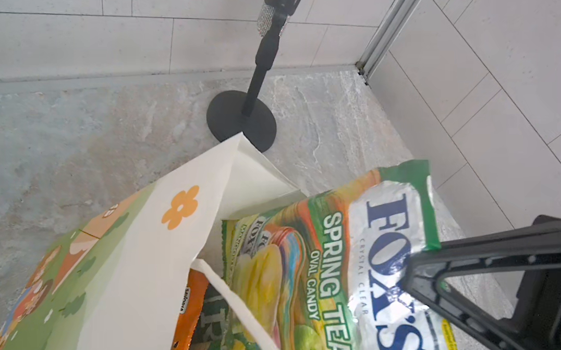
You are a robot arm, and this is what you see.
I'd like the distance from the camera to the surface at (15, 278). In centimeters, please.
34.8cm.

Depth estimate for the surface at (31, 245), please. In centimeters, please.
37.2cm.

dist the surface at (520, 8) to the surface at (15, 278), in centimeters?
78.7cm.

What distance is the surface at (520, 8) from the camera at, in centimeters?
60.7cm.

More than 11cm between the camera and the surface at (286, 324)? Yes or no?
Yes.

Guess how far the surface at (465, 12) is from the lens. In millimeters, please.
675mm.

